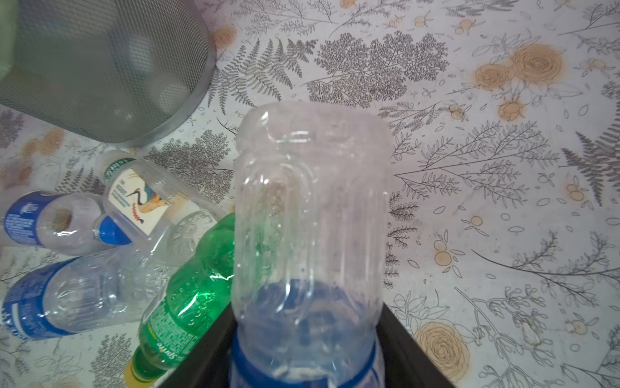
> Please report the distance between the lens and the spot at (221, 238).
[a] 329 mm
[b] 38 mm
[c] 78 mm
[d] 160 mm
d
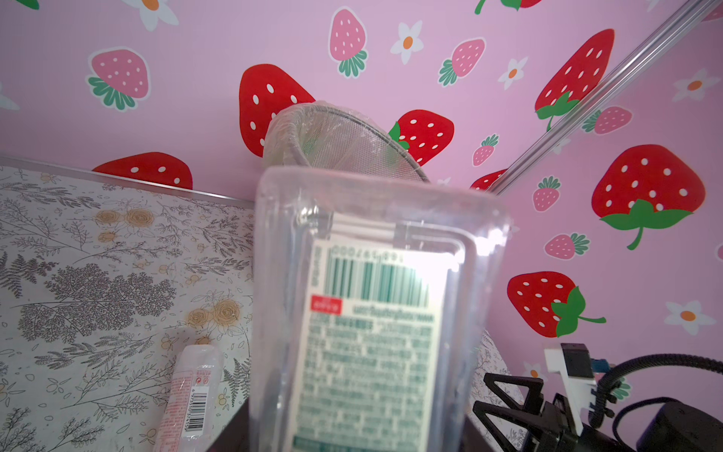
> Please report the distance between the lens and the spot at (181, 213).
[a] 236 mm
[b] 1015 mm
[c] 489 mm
c
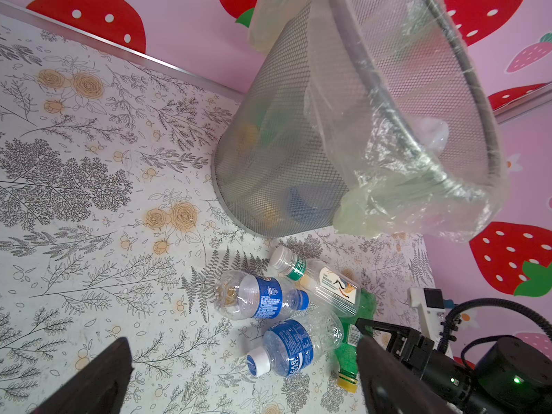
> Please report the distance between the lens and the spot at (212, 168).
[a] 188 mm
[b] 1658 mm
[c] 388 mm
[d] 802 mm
c
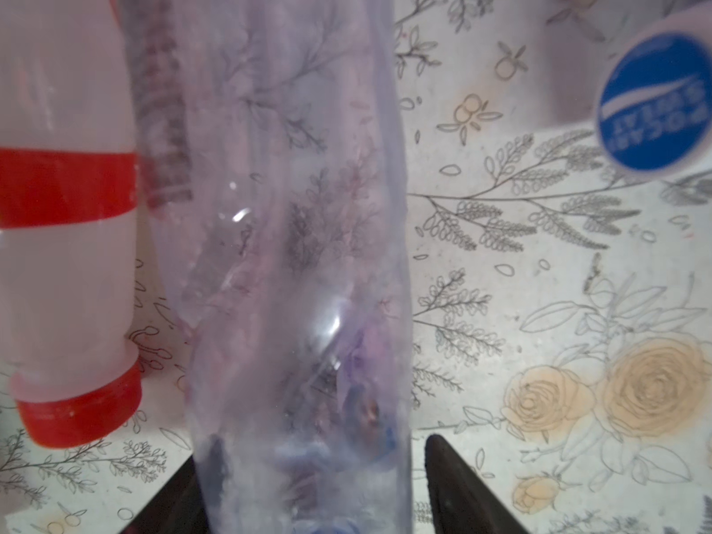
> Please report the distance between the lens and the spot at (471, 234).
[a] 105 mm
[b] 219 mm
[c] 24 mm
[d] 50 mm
a
